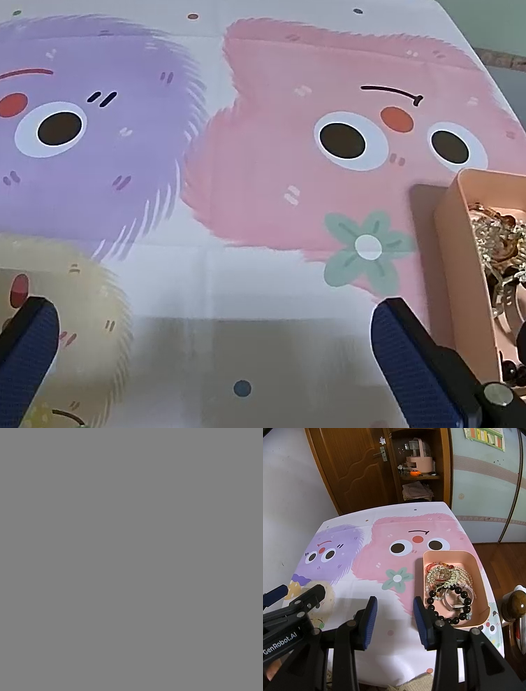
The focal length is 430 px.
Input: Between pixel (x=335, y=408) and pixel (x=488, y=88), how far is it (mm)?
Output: Around 402 millimeters.
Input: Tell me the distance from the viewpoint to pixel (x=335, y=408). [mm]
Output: I'd estimate 241 millimeters.
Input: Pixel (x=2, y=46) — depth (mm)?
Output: That's 389 millimeters.
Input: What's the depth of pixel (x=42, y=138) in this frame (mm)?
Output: 324 millimeters from the camera.
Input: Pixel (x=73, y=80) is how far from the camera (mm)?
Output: The depth is 367 millimeters.
